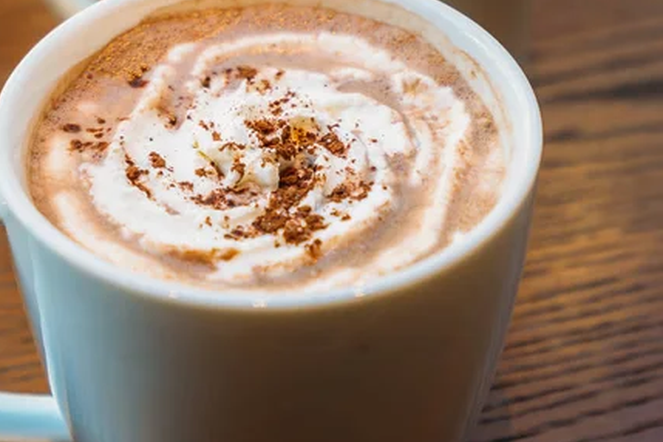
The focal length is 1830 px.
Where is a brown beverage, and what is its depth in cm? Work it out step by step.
Location: (269, 146)
Edge pixels: (33, 150), (501, 136)
Size in pixels = sqrt((501 - 33)^2 + (150 - 136)^2) = 468 px
Physical size ≈ 8.1 cm
Distance = focal length * physical size / size in pixels = 1830 * 8.1 / 468 = 31.7 cm
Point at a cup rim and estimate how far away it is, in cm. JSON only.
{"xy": [272, 299], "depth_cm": 27.1}
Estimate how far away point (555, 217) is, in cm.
38.1
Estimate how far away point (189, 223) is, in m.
0.299
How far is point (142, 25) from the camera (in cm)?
34.1
